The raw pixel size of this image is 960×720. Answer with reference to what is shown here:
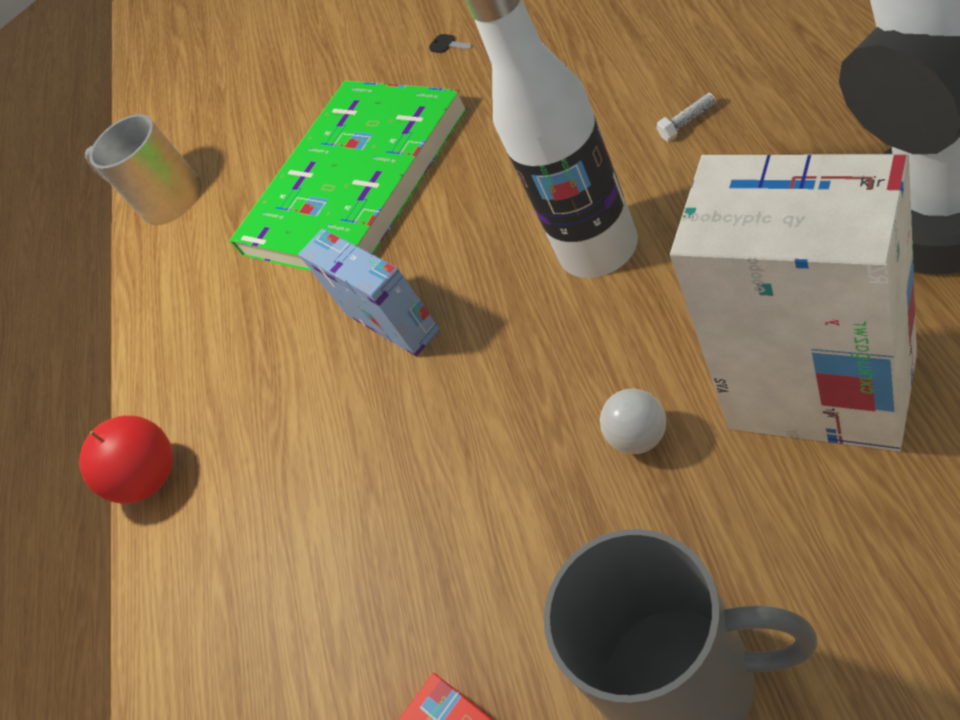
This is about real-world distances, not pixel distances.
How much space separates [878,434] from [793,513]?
63mm

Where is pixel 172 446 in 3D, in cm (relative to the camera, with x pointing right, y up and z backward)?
(-23.8, -6.7, -76.1)

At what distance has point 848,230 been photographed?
0.438m

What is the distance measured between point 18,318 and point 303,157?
177.7 centimetres

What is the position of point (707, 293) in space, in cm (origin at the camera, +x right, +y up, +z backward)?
(11.2, 3.3, -48.4)

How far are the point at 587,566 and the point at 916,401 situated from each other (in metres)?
0.227

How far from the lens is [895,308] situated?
0.462 m

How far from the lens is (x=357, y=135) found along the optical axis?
862 mm

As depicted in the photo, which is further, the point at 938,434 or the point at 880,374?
the point at 938,434

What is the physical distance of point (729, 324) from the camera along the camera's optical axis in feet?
1.640

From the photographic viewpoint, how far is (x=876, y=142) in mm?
676

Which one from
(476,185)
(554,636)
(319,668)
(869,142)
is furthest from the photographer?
(476,185)

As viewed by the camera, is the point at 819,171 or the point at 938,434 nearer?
the point at 819,171

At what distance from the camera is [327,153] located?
2.833ft

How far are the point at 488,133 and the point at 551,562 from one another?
398 millimetres

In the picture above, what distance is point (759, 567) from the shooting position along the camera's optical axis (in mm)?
541

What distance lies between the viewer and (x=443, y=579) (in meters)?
0.609
